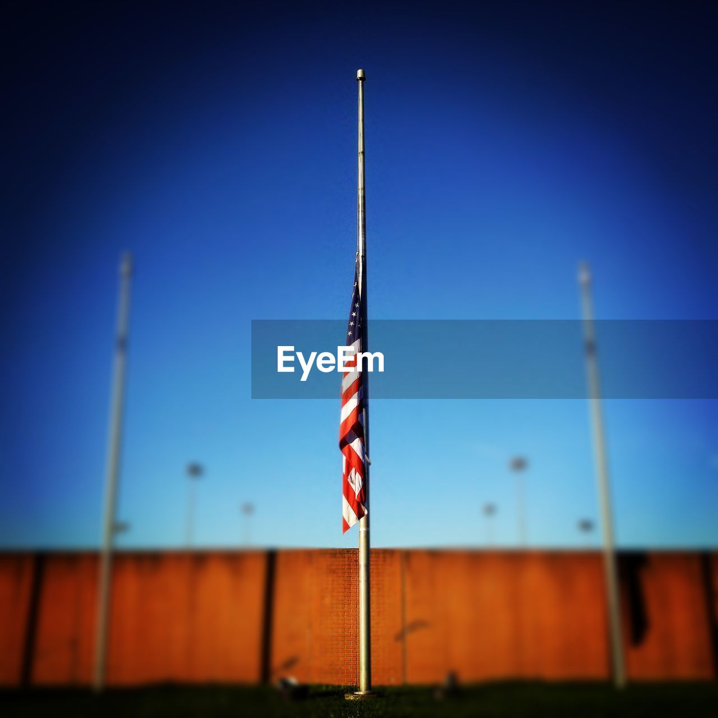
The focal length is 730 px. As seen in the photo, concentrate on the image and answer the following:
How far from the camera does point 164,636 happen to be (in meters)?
12.1

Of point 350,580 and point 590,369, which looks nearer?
point 350,580

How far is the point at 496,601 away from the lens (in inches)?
479

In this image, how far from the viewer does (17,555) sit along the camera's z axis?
12.5 meters

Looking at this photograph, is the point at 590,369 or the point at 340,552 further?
the point at 590,369

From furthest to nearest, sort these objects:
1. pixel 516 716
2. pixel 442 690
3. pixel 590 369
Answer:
pixel 590 369
pixel 442 690
pixel 516 716

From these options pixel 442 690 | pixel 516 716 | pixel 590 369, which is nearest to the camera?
pixel 516 716

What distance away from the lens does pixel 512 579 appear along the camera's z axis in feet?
40.3

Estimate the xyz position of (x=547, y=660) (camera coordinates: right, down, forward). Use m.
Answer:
(3.11, 4.99, 12.01)

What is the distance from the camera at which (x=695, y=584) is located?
40.3ft

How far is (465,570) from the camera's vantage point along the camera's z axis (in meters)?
12.3

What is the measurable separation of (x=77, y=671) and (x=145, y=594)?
5.25 feet

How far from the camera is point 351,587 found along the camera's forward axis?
9430mm

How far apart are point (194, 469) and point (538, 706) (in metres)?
20.9

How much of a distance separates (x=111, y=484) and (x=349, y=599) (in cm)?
506

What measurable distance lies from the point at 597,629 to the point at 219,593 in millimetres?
6347

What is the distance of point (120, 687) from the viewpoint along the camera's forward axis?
1188cm

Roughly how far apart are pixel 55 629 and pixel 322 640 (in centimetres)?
461

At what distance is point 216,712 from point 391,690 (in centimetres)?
260

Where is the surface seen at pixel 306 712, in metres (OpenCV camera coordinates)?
(-0.66, 4.45, 9.15)

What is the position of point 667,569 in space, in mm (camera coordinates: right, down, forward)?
(5308, 3618, 12500)

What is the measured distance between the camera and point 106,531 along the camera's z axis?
12.0 metres

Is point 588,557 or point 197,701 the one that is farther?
point 588,557
